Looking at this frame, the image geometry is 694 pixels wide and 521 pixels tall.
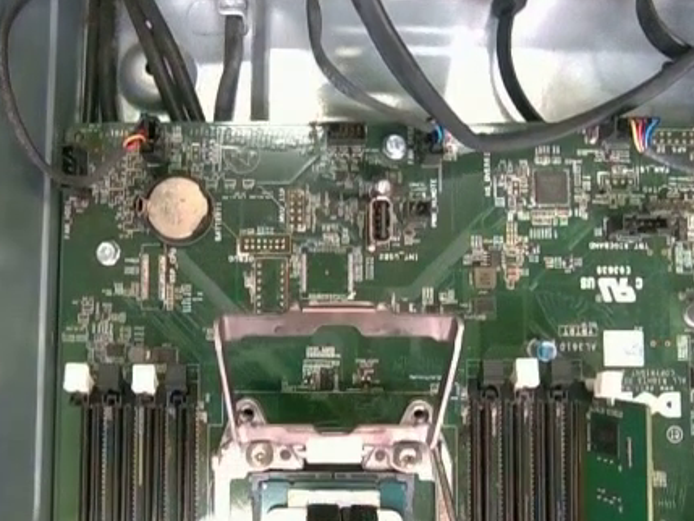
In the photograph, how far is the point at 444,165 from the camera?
21.6 cm

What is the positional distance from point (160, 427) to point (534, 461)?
0.12m

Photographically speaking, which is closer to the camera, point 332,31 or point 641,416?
point 641,416

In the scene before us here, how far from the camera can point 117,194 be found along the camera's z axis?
0.688 ft

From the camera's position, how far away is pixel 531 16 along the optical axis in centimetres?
23.7

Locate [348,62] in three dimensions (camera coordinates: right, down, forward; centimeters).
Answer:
(0.0, -7.1, 23.3)

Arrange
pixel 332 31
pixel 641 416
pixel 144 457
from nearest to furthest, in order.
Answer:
pixel 641 416 < pixel 144 457 < pixel 332 31

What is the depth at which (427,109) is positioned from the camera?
7.19 inches

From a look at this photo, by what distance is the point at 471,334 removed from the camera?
21.0cm

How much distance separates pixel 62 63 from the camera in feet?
0.70

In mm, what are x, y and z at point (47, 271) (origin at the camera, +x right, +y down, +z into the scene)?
(-96, 3, 199)

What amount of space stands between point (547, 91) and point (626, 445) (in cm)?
12.3

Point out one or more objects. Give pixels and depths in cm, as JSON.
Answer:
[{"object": "thin silvery cpu cover", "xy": [338, 326], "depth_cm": 20.3}]

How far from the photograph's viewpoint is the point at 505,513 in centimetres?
20.2

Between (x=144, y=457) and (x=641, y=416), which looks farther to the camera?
(x=144, y=457)

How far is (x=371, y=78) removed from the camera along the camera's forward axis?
0.23 m

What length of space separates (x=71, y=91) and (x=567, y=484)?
0.685 feet

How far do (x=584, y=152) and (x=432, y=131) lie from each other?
0.06 metres
